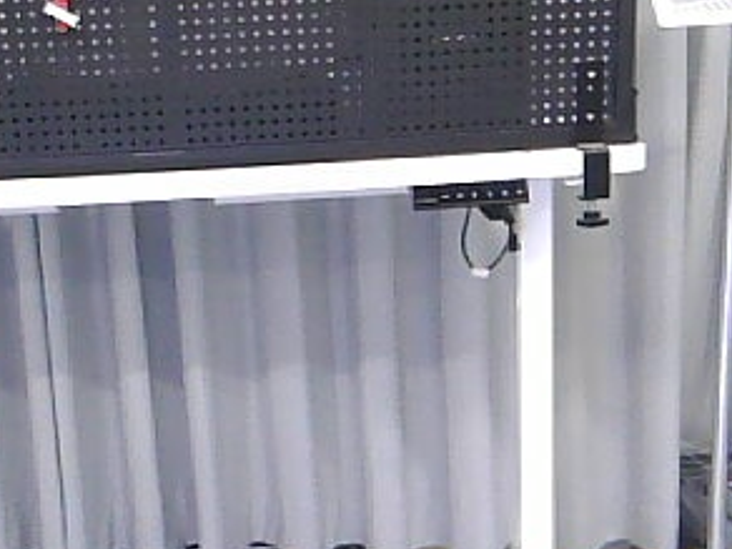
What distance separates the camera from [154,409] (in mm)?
2142

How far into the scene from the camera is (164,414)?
2150 millimetres

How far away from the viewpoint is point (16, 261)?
2.039 meters

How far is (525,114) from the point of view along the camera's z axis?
139.1 cm

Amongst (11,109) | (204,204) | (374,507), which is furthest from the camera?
(374,507)

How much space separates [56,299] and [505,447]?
0.822m

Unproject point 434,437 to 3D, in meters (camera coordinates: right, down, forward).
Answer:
(0.122, 0.290, 2.207)

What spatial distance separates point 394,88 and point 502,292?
2.664 feet

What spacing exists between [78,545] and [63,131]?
1.046 m

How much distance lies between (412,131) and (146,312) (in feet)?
2.841

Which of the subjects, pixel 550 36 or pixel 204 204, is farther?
pixel 204 204

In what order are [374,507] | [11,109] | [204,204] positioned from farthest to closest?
[374,507] → [204,204] → [11,109]

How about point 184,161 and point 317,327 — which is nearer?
point 184,161

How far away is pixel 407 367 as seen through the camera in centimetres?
216.7

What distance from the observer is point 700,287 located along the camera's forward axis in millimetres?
2261

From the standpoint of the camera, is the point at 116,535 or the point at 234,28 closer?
the point at 234,28

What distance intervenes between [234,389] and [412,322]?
1.086 feet

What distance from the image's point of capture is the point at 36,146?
1.338 m

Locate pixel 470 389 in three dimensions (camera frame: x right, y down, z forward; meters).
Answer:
(0.179, 0.200, 2.158)

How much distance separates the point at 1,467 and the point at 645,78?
1263mm

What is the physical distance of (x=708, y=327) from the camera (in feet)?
7.550

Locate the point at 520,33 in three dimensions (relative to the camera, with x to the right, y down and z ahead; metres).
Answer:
(0.165, -0.259, 1.370)

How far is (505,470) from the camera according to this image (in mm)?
2220
